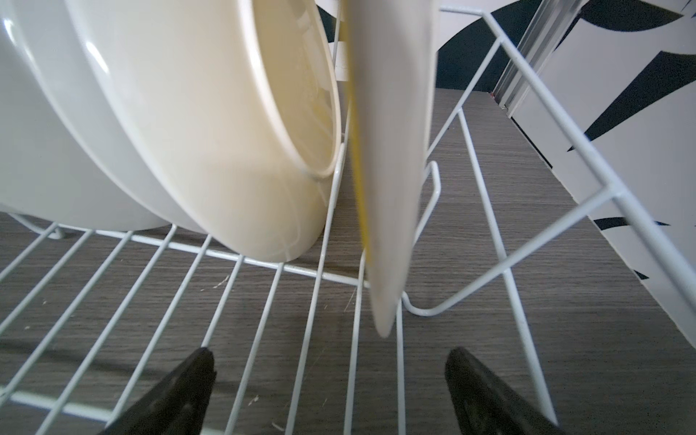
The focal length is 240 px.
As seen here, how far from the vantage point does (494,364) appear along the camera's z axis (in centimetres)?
8.6

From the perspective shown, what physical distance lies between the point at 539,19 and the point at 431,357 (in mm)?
461

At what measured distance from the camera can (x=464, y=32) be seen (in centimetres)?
36.7

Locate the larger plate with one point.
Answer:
(391, 150)

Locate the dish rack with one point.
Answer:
[559, 222]

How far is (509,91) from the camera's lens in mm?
404

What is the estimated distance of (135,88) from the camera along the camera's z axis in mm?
65

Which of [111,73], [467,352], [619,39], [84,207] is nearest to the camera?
[111,73]

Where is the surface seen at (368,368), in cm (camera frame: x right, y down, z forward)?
(2.0, 8.3, 14.5)

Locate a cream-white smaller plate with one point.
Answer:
[226, 132]

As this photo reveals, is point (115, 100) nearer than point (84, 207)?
Yes

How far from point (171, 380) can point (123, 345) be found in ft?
0.348

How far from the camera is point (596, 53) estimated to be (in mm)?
298

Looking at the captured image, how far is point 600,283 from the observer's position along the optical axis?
0.657ft

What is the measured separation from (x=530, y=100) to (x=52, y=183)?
545mm

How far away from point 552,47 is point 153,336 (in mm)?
556

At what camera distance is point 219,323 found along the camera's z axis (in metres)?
0.151

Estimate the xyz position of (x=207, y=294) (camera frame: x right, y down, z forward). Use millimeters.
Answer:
(-84, 46, 160)

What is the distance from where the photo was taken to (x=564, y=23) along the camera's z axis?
0.334m
